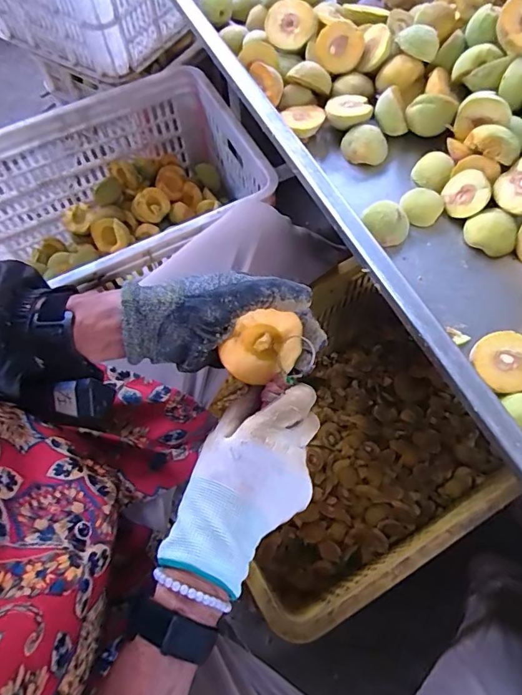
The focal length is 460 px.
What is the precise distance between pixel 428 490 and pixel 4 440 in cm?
60.3

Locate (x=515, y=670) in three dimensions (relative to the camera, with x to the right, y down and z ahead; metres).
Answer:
(0.258, 0.328, 0.471)

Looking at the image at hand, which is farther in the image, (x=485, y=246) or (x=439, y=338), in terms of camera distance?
(x=485, y=246)

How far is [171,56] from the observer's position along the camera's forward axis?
881mm

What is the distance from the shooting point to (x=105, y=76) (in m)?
0.82

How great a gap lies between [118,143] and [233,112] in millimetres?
250

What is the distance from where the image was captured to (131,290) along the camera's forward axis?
33.6 centimetres

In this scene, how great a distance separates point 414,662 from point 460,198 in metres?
0.64

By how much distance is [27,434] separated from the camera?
1.098 feet

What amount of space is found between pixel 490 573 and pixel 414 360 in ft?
1.18

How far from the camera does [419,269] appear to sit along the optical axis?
0.49 metres

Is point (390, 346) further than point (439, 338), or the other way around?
point (390, 346)

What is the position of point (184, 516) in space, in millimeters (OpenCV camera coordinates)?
(-53, 118, 325)

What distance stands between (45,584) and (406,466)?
57.0cm

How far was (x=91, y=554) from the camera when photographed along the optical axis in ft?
0.95

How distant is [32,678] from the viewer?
0.767 feet

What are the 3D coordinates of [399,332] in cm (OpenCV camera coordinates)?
(26.0, -2.9, 87.0)

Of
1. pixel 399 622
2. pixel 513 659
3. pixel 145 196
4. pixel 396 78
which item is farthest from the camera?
pixel 145 196

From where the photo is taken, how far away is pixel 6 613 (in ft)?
0.76

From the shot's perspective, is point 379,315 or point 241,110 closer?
point 241,110

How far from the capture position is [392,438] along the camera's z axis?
727mm

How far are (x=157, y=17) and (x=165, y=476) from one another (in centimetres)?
79.1

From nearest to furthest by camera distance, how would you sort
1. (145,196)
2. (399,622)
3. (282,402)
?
(282,402)
(399,622)
(145,196)
